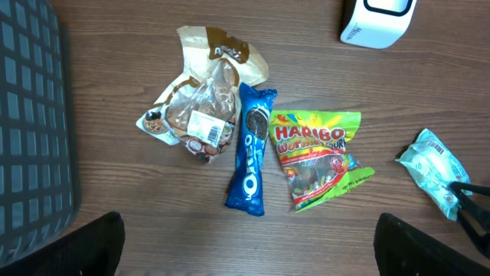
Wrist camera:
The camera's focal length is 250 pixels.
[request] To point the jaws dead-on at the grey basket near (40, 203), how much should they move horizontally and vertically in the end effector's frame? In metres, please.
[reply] Left 0.227 m and down 0.112 m
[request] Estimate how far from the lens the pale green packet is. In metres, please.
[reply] 0.383 m
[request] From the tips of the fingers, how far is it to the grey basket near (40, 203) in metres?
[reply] 0.290 m
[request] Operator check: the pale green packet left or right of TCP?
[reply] Right
